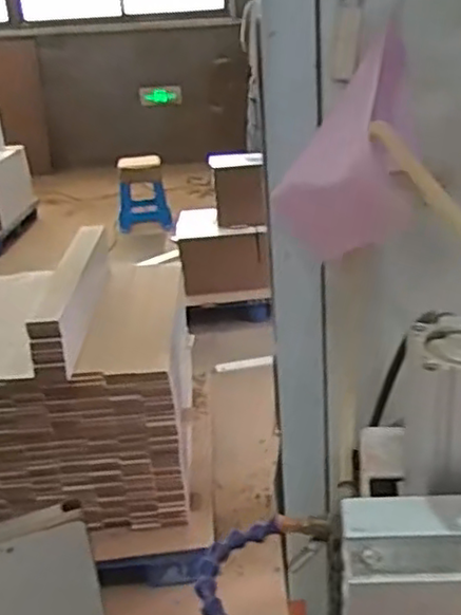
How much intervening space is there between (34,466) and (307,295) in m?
1.44

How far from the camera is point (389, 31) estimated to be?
54.4cm

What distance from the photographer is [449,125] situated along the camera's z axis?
1.864 feet

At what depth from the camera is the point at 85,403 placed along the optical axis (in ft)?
5.87

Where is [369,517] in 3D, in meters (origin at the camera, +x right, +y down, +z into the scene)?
(0.080, 0.120, 0.404)

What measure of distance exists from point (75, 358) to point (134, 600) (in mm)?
691

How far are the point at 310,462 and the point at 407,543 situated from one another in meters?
0.34

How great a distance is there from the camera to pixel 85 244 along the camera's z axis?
7.075 ft

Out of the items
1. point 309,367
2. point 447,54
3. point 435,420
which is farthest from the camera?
point 309,367

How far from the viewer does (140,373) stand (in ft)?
5.82

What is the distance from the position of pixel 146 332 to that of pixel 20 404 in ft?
1.20

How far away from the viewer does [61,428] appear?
6.065ft

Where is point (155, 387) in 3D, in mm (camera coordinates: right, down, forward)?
(-186, 200, 1807)

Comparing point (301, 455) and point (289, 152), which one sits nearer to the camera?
point (289, 152)

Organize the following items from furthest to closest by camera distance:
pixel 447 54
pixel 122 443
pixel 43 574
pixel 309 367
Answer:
pixel 122 443 > pixel 43 574 > pixel 309 367 > pixel 447 54

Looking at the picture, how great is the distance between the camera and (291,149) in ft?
1.99

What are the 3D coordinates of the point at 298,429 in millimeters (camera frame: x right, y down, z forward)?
(70, 125, 727)

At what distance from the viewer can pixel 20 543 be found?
2.572 feet

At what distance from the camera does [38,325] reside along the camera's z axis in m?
1.67

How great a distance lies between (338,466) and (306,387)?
0.287 feet

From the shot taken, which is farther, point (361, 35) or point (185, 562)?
point (185, 562)

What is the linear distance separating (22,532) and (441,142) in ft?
1.93

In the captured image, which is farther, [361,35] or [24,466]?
[24,466]
